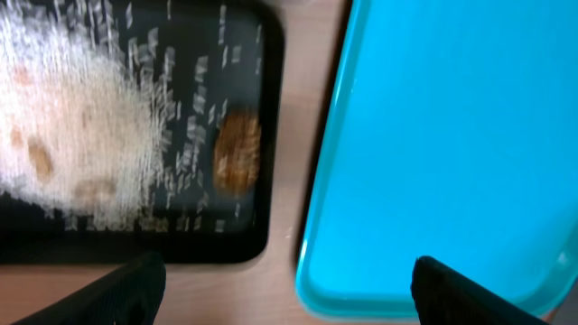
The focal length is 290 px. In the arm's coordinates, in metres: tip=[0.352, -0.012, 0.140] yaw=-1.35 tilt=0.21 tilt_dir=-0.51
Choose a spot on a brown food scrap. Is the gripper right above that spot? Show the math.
Brown food scrap: at (236, 154)
Where the gripper would land: (263, 155)
Error right in the picture ≈ -0.020 m
Error up in the picture ≈ 0.005 m
Picture right, in the arm's axes = (cos(yaw), sin(yaw)) = (cos(-1.35), sin(-1.35)) = (0.219, -0.976)
Picture up, in the arm's axes = (-sin(yaw), cos(yaw)) = (0.976, 0.219)
Move = error right · picture right + error up · picture up = -0.020 · (0.219, -0.976) + 0.005 · (0.976, 0.219) = (0.000, 0.021) m
New position = tip + move = (0.352, -0.012) + (0.000, 0.021) = (0.352, 0.009) m
Length of the move = √(0.000² + 0.021²) = 0.021 m
Lined up (within 0.02 m)? 0.021 ≥ 0.02, so no
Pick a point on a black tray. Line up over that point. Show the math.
Black tray: at (223, 238)
Where the gripper would land: (263, 155)
Error right in the picture ≈ -0.035 m
Error up in the picture ≈ -0.073 m
Picture right, in the arm's axes = (cos(yaw), sin(yaw)) = (cos(-1.35), sin(-1.35)) = (0.219, -0.976)
Picture up, in the arm's axes = (-sin(yaw), cos(yaw)) = (0.976, 0.219)
Move = error right · picture right + error up · picture up = -0.035 · (0.219, -0.976) + (-0.073) · (0.976, 0.219) = (-0.079, 0.018) m
New position = tip + move = (0.352, -0.012) + (-0.079, 0.018) = (0.273, 0.006) m
Length of the move = √((-0.079)² + 0.018²) = 0.081 m
Already lined up (within 0.02 m)? 0.081 ≥ 0.02, so no
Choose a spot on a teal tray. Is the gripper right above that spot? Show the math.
Teal tray: at (446, 183)
Where the gripper would land: (263, 155)
Error right in the picture ≈ 0.165 m
Error up in the picture ≈ -0.034 m
Picture right, in the arm's axes = (cos(yaw), sin(yaw)) = (cos(-1.35), sin(-1.35)) = (0.219, -0.976)
Picture up, in the arm's axes = (-sin(yaw), cos(yaw)) = (0.976, 0.219)
Move = error right · picture right + error up · picture up = 0.165 · (0.219, -0.976) + (-0.034) · (0.976, 0.219) = (0.003, -0.168) m
New position = tip + move = (0.352, -0.012) + (0.003, -0.168) = (0.355, -0.180) m
Length of the move = √(0.003² + (-0.168)²) = 0.168 m
Lined up (within 0.02 m)? 0.168 ≥ 0.02, so no
